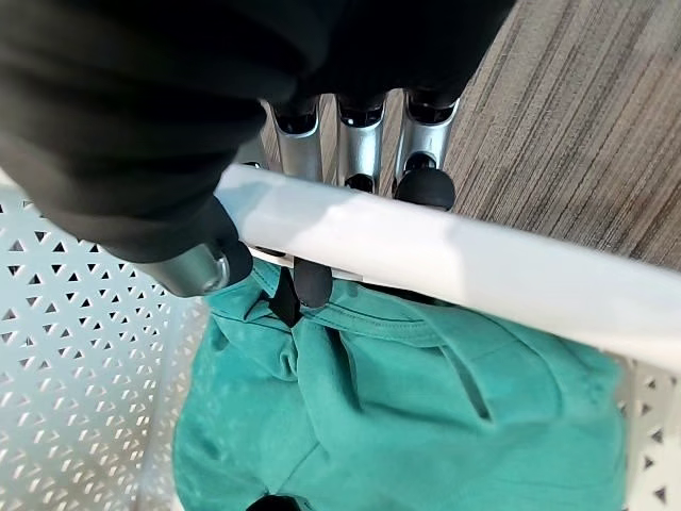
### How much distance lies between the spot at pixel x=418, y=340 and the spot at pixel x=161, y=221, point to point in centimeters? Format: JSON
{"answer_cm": 9.7}

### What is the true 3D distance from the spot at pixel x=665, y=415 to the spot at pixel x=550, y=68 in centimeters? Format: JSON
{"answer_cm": 69.0}

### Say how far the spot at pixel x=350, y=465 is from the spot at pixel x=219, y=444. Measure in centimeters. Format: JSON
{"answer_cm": 7.5}

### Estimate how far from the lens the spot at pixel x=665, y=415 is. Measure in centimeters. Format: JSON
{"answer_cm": 11.8}

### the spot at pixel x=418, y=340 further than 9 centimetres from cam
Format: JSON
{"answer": true}

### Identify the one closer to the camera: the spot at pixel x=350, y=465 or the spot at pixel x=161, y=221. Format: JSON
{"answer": "spot at pixel x=161, y=221"}

